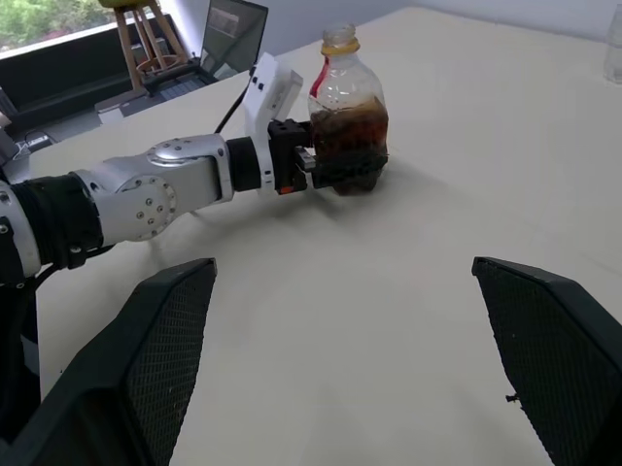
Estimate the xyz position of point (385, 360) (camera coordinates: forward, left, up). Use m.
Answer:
(0.255, -0.054, -0.085)

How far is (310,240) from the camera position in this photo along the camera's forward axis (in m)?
0.353

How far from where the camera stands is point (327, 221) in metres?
0.366

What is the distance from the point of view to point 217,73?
96.7 centimetres

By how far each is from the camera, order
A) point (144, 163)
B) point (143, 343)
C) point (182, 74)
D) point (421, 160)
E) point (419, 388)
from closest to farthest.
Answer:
point (143, 343) → point (419, 388) → point (144, 163) → point (421, 160) → point (182, 74)

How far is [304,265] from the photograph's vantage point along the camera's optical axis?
1.090ft

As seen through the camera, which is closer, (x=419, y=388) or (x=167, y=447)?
(x=167, y=447)

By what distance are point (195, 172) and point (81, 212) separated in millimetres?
89

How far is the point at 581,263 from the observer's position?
11.23 inches

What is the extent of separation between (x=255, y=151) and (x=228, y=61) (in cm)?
72.1

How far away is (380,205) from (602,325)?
1.017 ft

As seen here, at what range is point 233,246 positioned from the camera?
364 millimetres

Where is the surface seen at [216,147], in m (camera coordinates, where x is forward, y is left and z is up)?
(0.317, 0.073, 0.072)

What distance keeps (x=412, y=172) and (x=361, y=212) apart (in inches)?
3.08

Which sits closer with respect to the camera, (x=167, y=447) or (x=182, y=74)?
(x=167, y=447)

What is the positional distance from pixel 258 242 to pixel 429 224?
0.157 m

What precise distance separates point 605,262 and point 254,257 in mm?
279

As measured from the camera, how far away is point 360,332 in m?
0.275

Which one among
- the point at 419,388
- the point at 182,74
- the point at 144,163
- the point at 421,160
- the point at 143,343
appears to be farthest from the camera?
the point at 182,74

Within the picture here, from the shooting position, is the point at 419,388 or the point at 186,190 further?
the point at 186,190

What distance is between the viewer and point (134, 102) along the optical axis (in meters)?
1.035

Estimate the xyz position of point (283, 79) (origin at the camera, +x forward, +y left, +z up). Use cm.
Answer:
(29.7, 1.6, 12.1)

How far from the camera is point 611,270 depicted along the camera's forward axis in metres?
0.277
